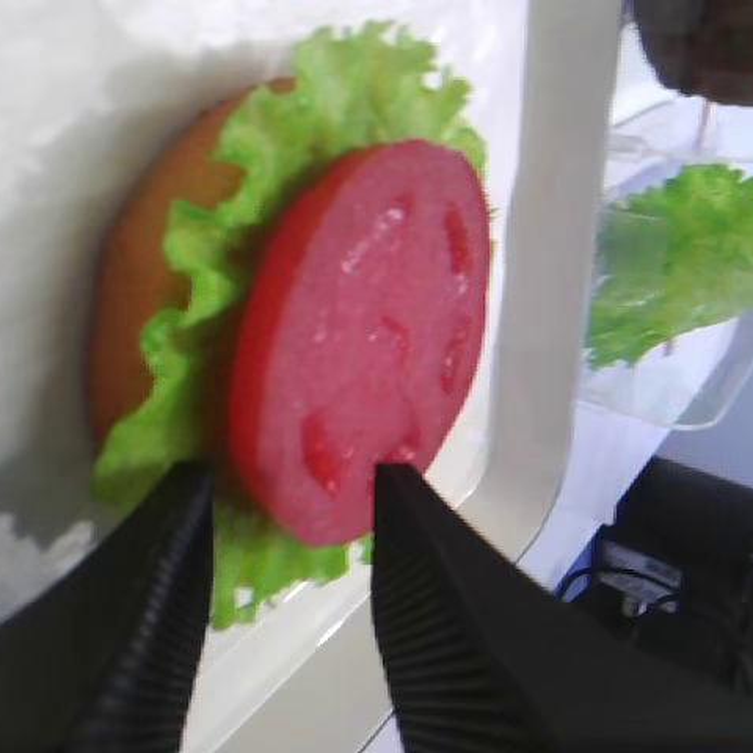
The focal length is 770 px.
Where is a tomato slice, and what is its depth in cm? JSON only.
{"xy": [361, 338], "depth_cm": 13.7}
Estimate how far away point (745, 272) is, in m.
0.292
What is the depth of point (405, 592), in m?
0.096
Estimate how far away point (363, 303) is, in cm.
13.4
